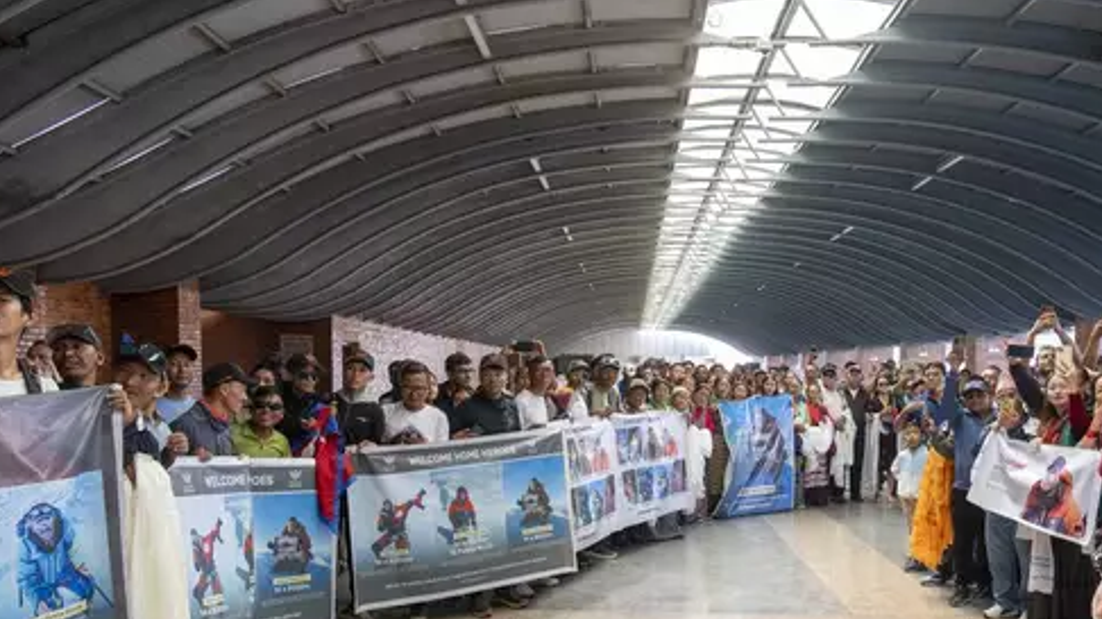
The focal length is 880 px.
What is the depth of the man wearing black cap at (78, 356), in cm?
390.2
